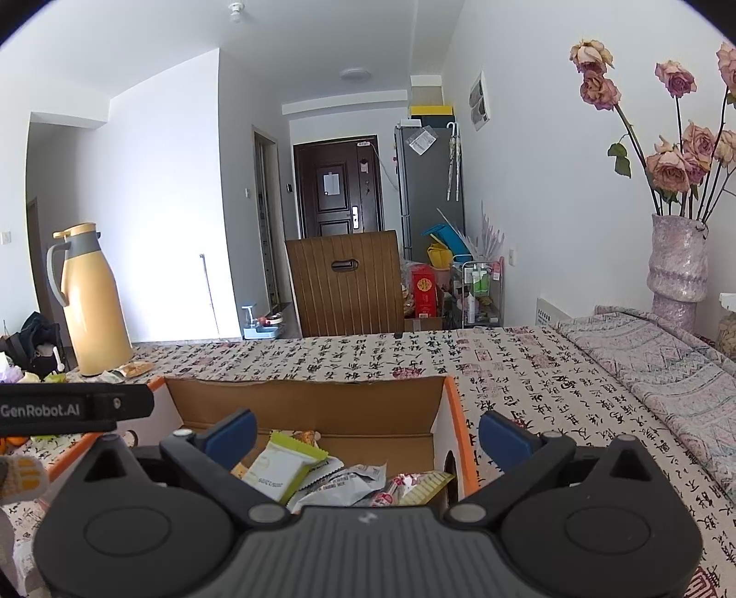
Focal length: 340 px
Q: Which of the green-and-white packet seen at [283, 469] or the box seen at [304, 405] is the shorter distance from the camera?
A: the green-and-white packet
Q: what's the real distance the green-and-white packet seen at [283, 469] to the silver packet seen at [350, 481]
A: 62 millimeters
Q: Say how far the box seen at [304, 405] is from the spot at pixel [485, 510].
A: 297 millimeters
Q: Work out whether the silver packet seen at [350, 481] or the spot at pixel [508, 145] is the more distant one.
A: the spot at pixel [508, 145]
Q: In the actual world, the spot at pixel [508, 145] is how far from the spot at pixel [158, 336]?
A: 3205 millimeters
